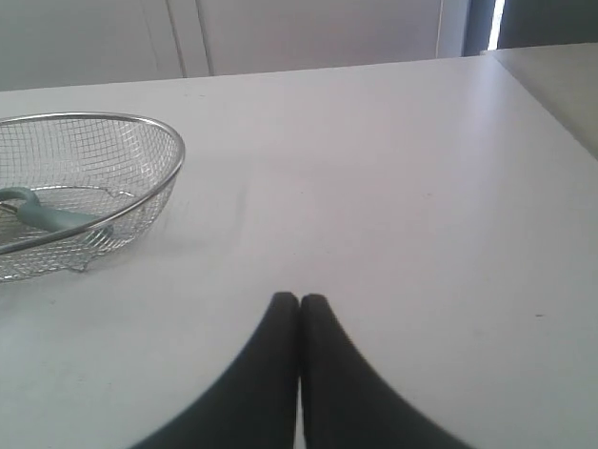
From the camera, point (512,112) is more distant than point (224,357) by 22 centimetres.
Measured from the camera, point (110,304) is 34 centimetres away.
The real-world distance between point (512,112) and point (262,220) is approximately 32 centimetres.
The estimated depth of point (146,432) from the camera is 26 centimetres.
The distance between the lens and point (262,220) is 40 centimetres.
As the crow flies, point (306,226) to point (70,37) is 78 centimetres.
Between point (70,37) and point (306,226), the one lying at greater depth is point (70,37).
